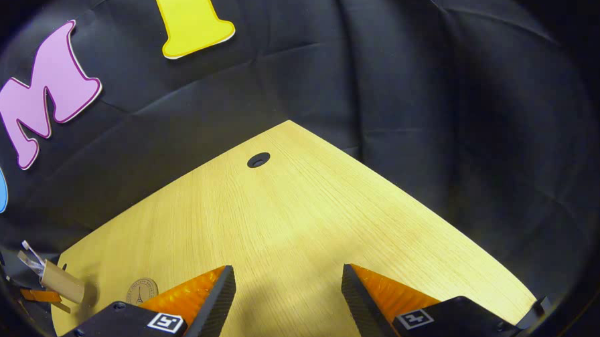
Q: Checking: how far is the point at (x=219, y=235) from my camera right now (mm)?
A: 282 mm or so.
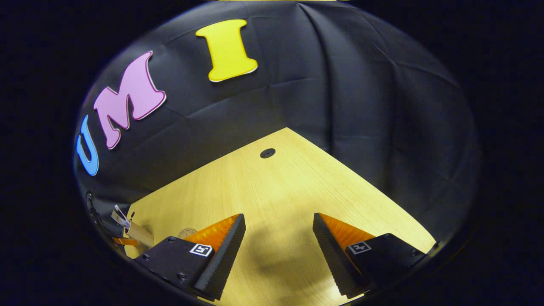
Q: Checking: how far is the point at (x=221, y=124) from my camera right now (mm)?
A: 448 mm or so.
